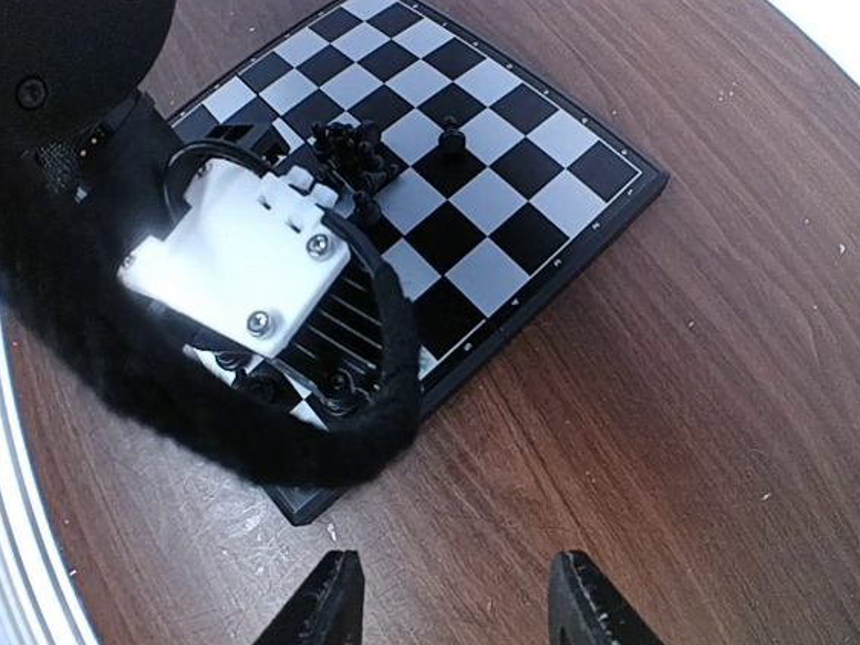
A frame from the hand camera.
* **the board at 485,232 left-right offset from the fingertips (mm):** right by 18
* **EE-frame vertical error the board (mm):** up by 10
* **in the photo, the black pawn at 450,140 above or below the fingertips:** above
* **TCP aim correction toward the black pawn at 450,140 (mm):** left by 0, up by 56
